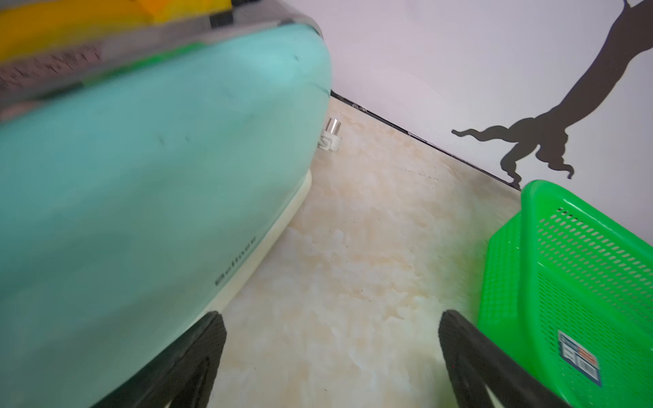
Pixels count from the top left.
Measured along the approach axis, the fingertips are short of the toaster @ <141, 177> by 0.5 inches.
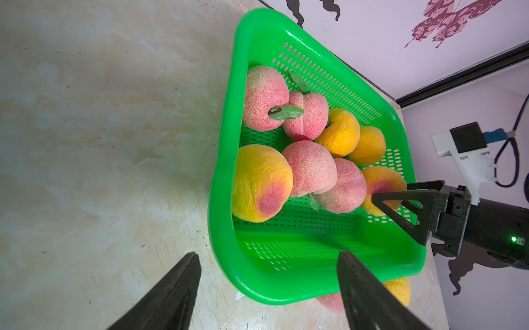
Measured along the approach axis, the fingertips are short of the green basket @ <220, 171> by 1.9 inches.
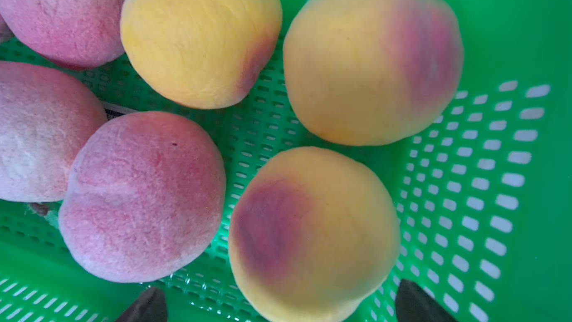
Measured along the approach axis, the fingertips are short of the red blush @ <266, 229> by 0.9 inches.
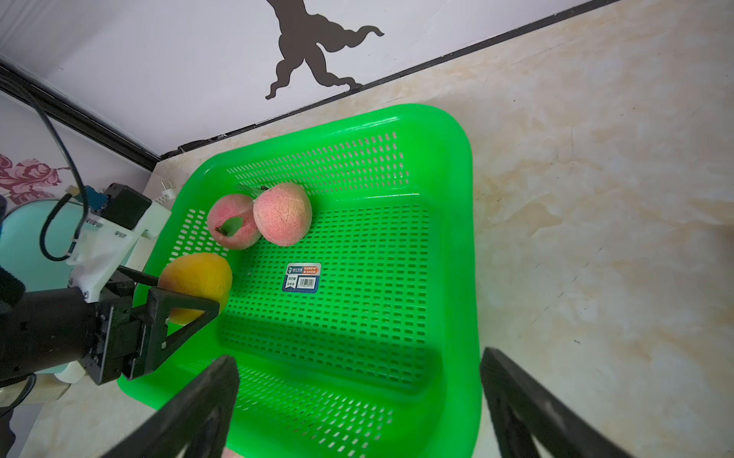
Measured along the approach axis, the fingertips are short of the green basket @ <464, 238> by 3.4 inches.
